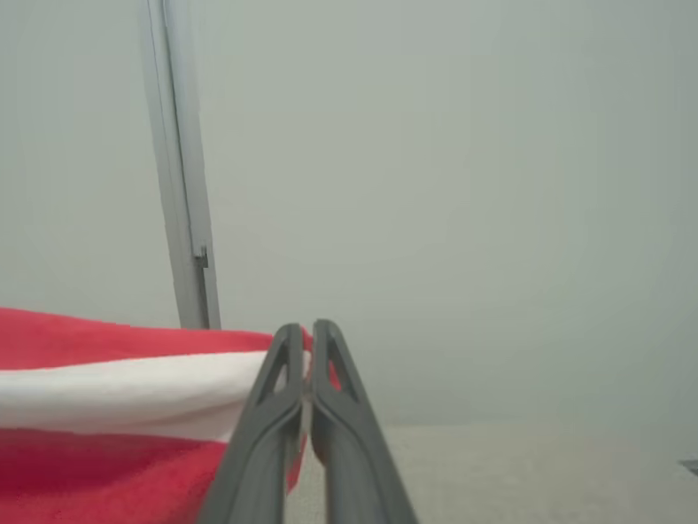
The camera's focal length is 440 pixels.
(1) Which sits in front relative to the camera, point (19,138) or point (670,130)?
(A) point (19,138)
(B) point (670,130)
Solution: (A)
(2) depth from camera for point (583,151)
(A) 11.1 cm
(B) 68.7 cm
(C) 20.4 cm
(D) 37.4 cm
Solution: (B)
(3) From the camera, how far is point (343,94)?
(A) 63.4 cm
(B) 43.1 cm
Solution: (A)
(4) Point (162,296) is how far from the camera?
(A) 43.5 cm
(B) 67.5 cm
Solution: (B)
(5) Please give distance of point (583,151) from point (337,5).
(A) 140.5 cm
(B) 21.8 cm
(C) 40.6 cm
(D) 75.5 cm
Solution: (C)
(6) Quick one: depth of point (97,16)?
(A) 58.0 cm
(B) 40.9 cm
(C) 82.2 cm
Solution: (A)
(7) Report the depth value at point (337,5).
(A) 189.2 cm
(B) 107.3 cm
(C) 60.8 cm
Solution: (C)
